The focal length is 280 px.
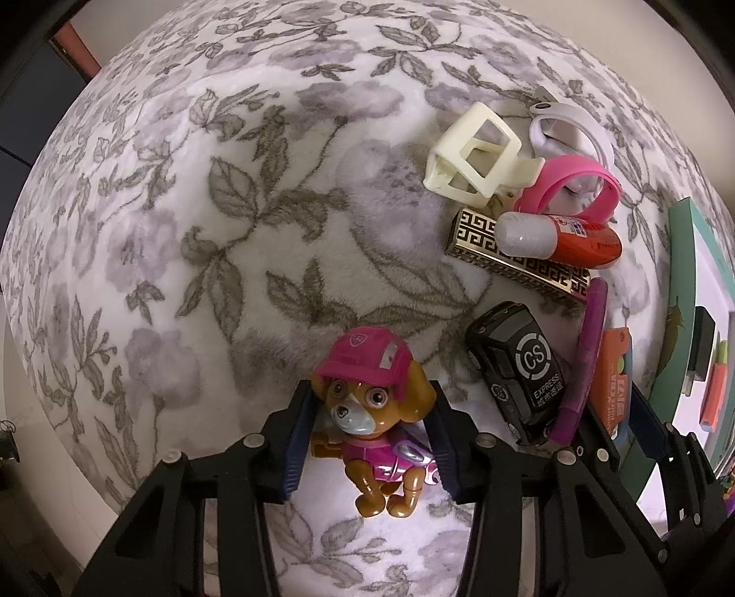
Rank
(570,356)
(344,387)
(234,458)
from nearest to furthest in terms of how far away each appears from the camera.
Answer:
1. (234,458)
2. (344,387)
3. (570,356)

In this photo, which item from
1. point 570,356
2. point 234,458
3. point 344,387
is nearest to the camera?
point 234,458

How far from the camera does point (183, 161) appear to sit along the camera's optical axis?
0.136 m

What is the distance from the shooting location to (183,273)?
12.9 centimetres

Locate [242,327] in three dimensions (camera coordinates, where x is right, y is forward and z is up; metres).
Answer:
(-0.059, 0.126, -0.006)

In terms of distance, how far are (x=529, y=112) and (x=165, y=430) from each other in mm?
312

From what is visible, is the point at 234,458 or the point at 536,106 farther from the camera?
the point at 536,106

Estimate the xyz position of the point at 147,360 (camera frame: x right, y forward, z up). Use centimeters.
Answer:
(-12.6, 12.5, -2.6)

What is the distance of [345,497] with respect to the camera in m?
0.118

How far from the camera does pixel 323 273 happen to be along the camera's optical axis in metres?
0.128

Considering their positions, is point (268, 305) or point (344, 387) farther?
point (268, 305)

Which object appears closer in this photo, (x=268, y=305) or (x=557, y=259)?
(x=557, y=259)

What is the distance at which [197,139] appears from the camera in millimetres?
138

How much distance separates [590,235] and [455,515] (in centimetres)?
15.2

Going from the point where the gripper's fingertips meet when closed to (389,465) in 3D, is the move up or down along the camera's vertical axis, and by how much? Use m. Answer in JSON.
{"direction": "down", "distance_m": 0.022}

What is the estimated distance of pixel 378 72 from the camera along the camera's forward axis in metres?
0.140

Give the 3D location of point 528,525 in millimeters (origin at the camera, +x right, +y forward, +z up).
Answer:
(97, 113, -126)

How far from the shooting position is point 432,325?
12.5cm

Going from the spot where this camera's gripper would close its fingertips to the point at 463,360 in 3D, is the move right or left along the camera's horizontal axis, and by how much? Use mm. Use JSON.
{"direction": "right", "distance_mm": 45}

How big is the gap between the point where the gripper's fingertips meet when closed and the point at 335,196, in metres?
0.095

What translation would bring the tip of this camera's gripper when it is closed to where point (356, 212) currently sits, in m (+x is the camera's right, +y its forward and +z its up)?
(-0.005, 0.000, 0.085)

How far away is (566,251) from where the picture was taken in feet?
0.310

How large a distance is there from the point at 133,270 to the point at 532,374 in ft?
0.721

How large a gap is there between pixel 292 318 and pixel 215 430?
0.073 meters

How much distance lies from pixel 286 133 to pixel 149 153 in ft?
0.385

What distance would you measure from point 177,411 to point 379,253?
0.136m

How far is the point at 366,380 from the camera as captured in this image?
0.276ft
